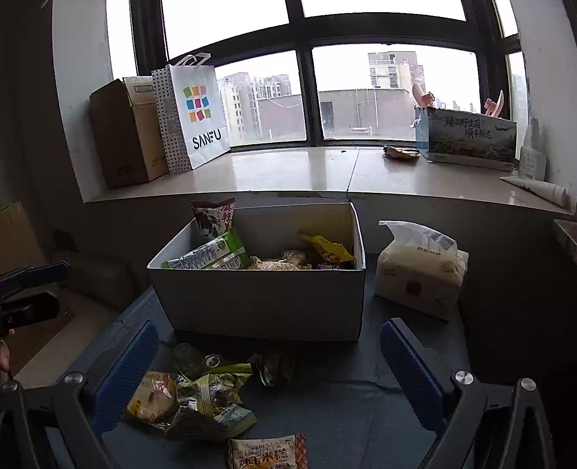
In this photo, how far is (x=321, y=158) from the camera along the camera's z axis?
79.0cm

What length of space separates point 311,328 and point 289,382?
0.253ft

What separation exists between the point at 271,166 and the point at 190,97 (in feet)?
1.447

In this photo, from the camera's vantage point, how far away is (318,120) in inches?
38.27

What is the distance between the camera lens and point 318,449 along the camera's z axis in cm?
20.7

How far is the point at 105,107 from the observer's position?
2.314ft

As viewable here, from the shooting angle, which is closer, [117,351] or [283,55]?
[117,351]

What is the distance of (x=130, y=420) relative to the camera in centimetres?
22.9

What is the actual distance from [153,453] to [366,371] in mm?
275

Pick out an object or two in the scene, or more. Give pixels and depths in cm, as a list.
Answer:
- SANFU paper bag (193, 114): 87.3 cm
- cardboard box (128, 136): 74.9 cm
- stone windowsill (293, 170): 67.2 cm
- tissue pack (421, 270): 34.2 cm
- small rice-cake packet (269, 459): 18.6 cm
- printed carton (467, 140): 60.5 cm

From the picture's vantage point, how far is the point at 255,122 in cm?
107.4

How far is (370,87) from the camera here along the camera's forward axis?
87.0cm

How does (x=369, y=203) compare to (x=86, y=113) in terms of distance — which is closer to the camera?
(x=369, y=203)

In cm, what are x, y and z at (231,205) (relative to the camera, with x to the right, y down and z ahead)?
(-10.6, -5.5, 48.7)

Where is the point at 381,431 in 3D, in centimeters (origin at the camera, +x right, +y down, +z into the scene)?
(10.5, 20.6, 21.4)

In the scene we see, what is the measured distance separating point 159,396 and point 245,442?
12.3cm

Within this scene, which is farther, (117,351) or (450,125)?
(450,125)

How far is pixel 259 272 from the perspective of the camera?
304mm
